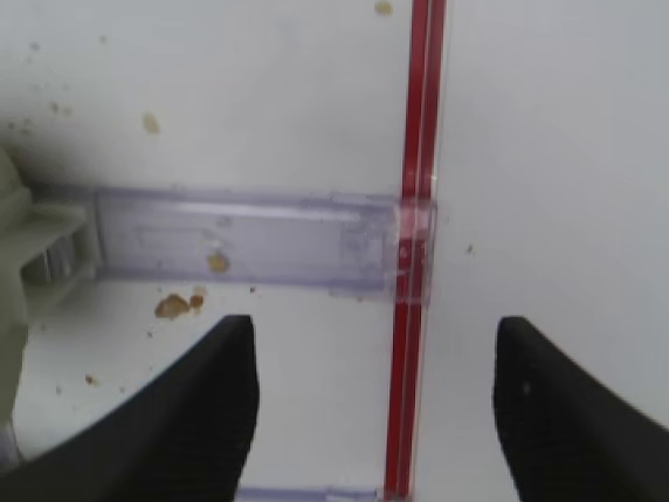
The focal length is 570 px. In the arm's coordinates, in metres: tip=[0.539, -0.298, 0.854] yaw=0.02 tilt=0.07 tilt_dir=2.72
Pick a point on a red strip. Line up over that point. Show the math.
Red strip: pixel (415, 222)
Spot straight below the gripper: (390, 213)
Offset right in the picture ≈ 0.009 m
Offset up in the picture ≈ -0.003 m
Picture right, in the arm's axes = (cos(yaw), sin(yaw)) = (cos(0.02), sin(0.02)) = (1.000, 0.020)
Picture up, in the arm's axes = (-sin(yaw), cos(yaw)) = (-0.020, 1.000)
Move = offset right × picture right + offset up × picture up = 0.009 × (1.000, 0.020) + (-0.003) × (-0.020, 1.000) = (0.009, -0.003) m
Goal = tip + move = (0.539, -0.298) + (0.009, -0.003) = (0.548, -0.301) m
Distance to move = √(0.009² + (-0.003)²) = 0.009 m
Lined up before moving (within 0.02 m)? 0.009 < 0.02, so yes
